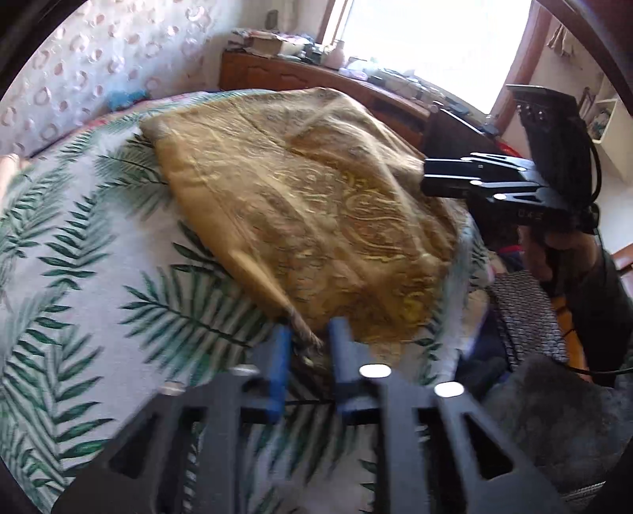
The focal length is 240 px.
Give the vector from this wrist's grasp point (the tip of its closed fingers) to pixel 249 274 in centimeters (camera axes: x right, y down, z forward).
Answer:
(-3.3, -3.0, 0.1)

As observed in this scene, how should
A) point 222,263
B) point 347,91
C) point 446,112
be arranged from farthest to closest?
point 347,91 → point 446,112 → point 222,263

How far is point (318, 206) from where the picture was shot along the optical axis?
0.168m

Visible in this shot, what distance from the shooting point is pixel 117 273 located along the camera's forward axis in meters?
0.119

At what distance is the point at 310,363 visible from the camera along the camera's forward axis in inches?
4.81

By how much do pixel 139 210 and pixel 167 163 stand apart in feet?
0.168

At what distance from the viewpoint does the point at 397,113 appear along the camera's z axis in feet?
3.313

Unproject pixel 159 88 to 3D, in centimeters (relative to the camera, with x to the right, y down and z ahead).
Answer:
(-116.0, -135.9, 122.6)

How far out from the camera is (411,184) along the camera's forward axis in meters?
0.201

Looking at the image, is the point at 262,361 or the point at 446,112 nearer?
the point at 262,361

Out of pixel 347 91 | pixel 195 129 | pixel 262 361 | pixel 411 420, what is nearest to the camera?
pixel 411 420

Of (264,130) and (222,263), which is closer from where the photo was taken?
(222,263)

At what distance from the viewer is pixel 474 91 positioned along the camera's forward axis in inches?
37.55

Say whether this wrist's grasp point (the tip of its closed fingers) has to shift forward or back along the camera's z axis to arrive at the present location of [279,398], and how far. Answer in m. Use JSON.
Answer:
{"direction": "back", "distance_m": 0.060}

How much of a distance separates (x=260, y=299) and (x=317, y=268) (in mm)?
37

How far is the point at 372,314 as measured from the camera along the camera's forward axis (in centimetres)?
14.2

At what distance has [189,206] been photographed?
0.154m

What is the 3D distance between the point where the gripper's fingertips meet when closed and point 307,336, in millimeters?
9

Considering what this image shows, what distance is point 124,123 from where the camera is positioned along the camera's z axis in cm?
22.5

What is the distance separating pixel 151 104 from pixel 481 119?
1.868m

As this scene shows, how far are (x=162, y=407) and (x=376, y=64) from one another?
5.830 ft

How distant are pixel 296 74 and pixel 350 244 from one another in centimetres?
158.5

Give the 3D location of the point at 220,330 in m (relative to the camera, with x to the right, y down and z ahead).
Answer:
(-0.048, 0.035, 0.122)

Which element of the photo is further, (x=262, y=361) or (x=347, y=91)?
(x=347, y=91)

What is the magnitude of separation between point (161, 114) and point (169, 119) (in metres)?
0.021

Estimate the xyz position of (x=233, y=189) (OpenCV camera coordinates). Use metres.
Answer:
(-0.054, -0.054, 0.160)

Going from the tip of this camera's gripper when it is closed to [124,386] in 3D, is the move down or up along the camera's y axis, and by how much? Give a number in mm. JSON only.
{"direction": "down", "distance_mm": 25}
